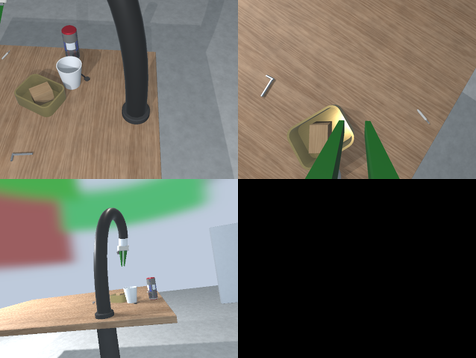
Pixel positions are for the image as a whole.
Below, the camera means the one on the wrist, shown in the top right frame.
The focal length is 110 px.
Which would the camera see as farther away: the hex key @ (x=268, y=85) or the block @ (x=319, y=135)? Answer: The hex key is more distant.
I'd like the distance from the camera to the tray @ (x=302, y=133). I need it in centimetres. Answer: 31.4 cm, roughly.
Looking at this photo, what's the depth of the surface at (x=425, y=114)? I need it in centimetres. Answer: Its depth is about 33.1 cm.
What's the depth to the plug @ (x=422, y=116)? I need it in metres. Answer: The plug @ (x=422, y=116) sits about 0.324 m away.
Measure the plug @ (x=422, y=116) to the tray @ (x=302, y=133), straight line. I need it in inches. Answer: Just about 13.3 in.
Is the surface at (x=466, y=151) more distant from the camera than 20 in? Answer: yes
